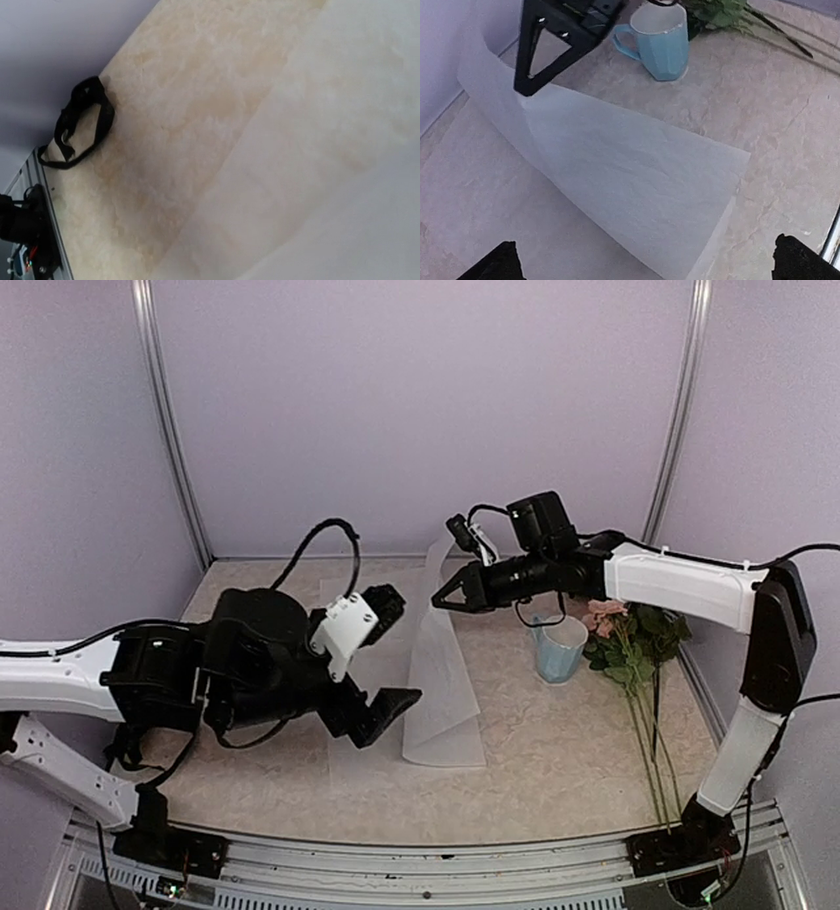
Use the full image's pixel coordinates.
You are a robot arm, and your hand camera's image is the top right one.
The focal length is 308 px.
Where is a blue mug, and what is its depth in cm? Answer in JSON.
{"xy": [659, 41], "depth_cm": 42.3}
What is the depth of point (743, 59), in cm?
50.7
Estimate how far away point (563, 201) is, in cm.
40.4
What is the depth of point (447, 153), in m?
0.496
